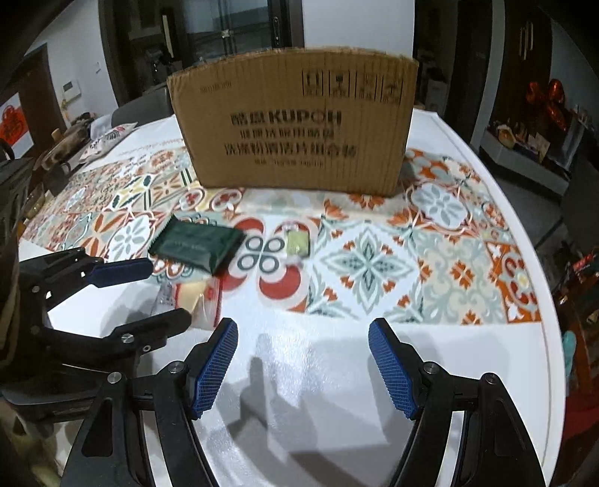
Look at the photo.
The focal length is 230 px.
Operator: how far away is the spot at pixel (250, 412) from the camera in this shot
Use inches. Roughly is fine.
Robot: 5 in
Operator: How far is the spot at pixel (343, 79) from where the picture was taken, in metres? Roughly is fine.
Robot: 0.14 m
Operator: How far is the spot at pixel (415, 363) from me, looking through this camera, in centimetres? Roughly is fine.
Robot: 8 cm
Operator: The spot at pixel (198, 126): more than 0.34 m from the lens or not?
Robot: No
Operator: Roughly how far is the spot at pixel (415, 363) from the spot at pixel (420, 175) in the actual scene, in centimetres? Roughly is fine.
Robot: 27 cm
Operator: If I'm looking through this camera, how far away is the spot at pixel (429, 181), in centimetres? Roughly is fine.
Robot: 26 cm
